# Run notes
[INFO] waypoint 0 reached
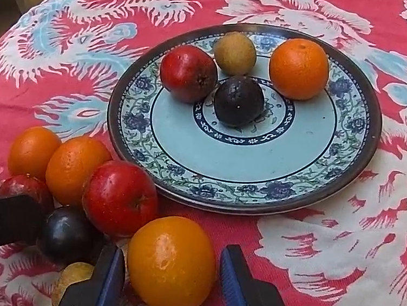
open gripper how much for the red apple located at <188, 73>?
33 mm.

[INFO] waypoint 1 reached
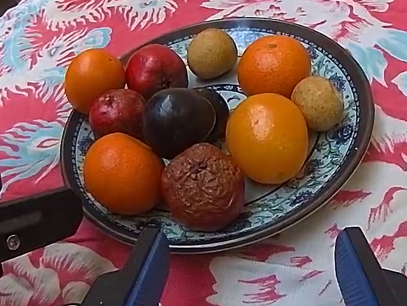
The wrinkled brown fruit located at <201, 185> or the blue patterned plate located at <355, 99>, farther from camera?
The blue patterned plate.

